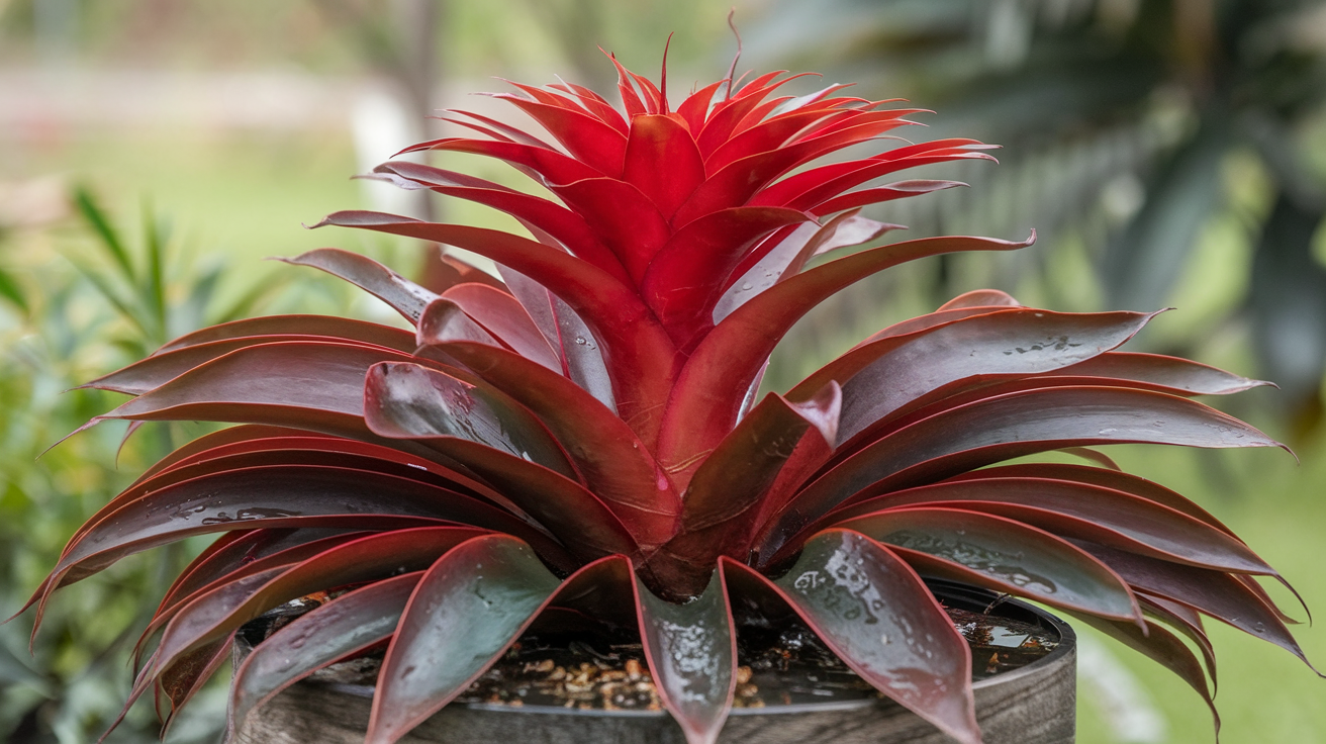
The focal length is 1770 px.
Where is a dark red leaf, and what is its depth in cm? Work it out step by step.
Pixel: (273, 513)
Edges: (71, 544), (548, 540)
Span in pixels = sqrt((548 - 71)**2 + (544 - 540)**2) = 477 px
Physical span ~ 23.0 cm
Distance from the camera = focal length * physical span / span in pixels = 1770 * 23.0 / 477 = 85.3 cm
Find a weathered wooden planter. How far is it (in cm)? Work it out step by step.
Pixel: (832, 721)
Edges: (234, 740), (1070, 701)
Span in pixels = sqrt((1070 - 234)**2 + (740 - 701)**2) = 837 px
Physical span ~ 36.2 cm
Distance from the camera = focal length * physical span / span in pixels = 1770 * 36.2 / 837 = 76.6 cm
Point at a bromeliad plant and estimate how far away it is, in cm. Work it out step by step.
Pixel: (661, 432)
Edges: (94, 422), (1254, 432)
Span in pixels = sqrt((1254 - 94)**2 + (432 - 422)**2) = 1160 px
Physical span ~ 54.9 cm
Distance from the camera = focal length * physical span / span in pixels = 1770 * 54.9 / 1160 = 83.8 cm
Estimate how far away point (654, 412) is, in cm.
87.6
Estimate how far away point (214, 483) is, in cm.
85.5
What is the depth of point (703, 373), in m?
0.842
